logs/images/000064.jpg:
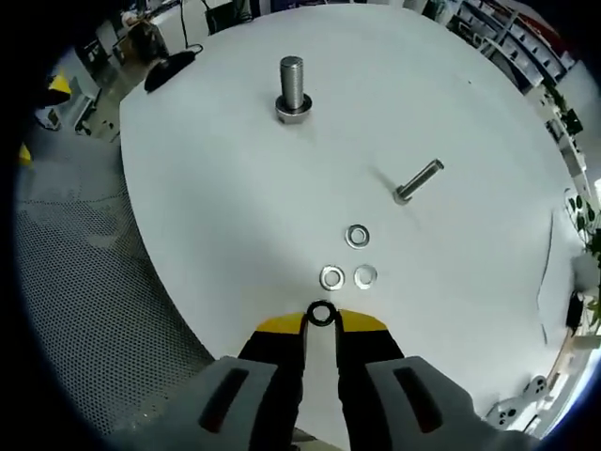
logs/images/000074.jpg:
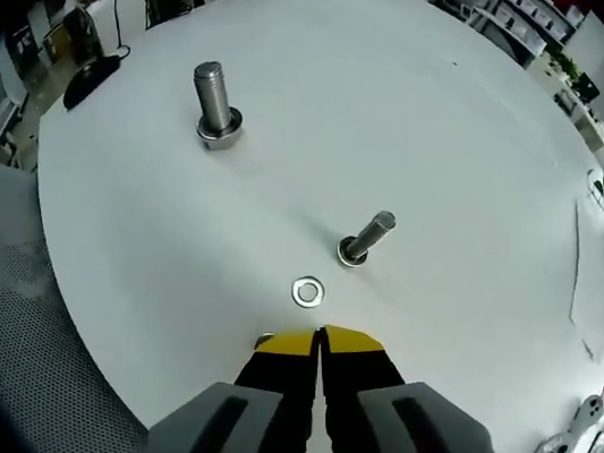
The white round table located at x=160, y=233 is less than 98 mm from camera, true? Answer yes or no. No
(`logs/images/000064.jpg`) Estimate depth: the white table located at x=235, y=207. Its depth is about 159 mm.
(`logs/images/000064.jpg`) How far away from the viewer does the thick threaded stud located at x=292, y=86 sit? It's roughly 138 mm from the lens.
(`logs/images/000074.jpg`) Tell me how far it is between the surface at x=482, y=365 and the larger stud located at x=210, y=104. About 281 mm apart.
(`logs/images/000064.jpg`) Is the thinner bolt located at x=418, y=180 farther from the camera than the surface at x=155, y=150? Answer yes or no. No
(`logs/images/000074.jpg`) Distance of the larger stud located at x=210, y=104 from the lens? I'd estimate 136 mm.
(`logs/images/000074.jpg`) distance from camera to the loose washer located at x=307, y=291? Close to 143 mm.
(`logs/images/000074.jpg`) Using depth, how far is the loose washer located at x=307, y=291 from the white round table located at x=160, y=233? About 109 mm.
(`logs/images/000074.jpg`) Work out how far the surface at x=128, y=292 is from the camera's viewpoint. 131 mm from the camera.
